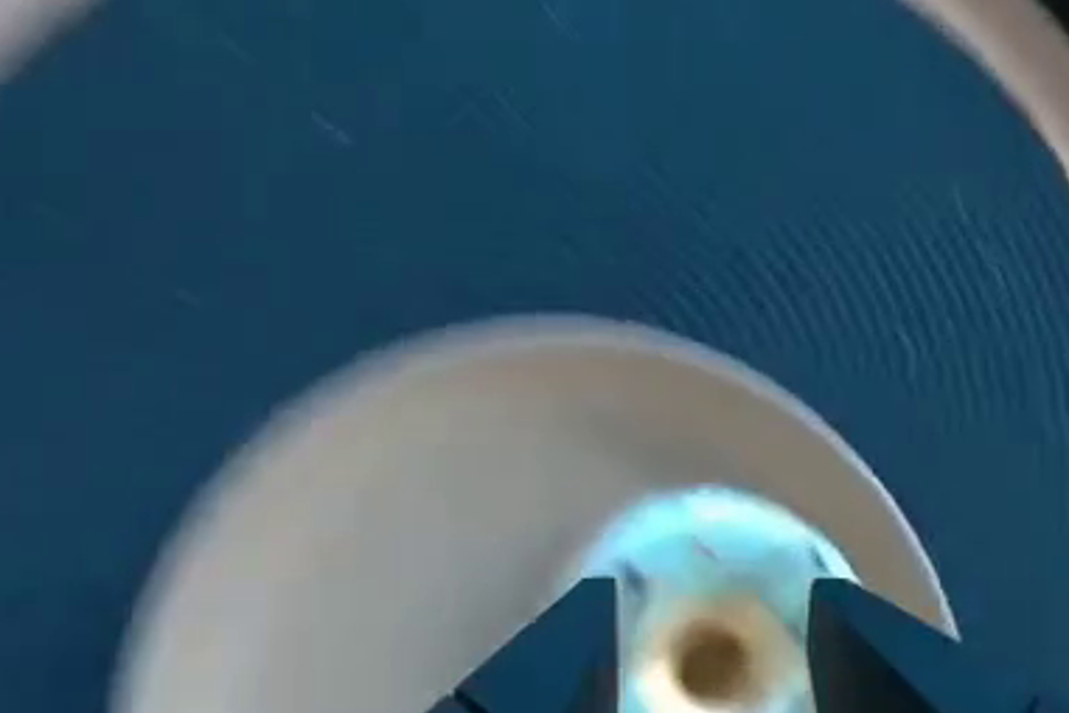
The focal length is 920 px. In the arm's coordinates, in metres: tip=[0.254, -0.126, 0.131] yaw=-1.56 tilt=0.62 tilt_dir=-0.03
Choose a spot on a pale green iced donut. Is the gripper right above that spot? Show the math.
Pale green iced donut: pixel (711, 574)
Spot straight below the gripper: (676, 658)
Gap right in the picture: about 0.008 m
Gap up in the picture: about 0.019 m
Picture right, in the arm's axes = (cos(yaw), sin(yaw)) = (cos(-1.56), sin(-1.56)) = (0.011, -1.000)
Picture up, in the arm's axes = (-sin(yaw), cos(yaw)) = (1.000, 0.011)
Move = gap right * picture right + gap up * picture up = 0.008 * (0.011, -1.000) + 0.019 * (1.000, 0.011) = (0.019, -0.008) m
Goal = tip + move = (0.254, -0.126) + (0.019, -0.008) = (0.273, -0.134) m
Length of the move = sqrt(0.019^2 + (-0.008)^2) = 0.021 m
Lined up (within 0.02 m)? 0.021 >= 0.02, so no
